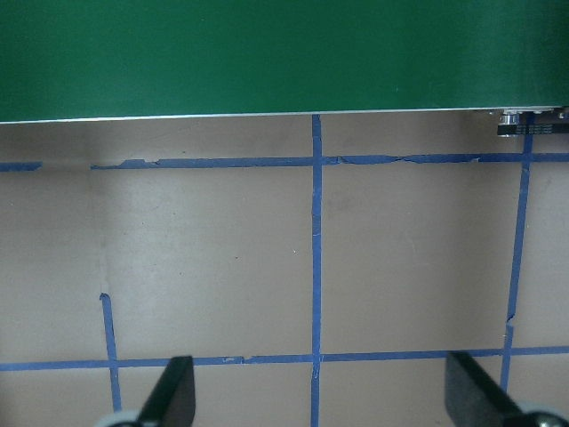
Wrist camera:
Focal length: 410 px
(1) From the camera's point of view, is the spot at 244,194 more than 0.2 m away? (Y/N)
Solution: Y.
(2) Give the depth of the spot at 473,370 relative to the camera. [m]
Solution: The depth is 0.128 m.
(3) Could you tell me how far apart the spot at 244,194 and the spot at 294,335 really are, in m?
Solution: Roughly 0.181 m in a straight line.
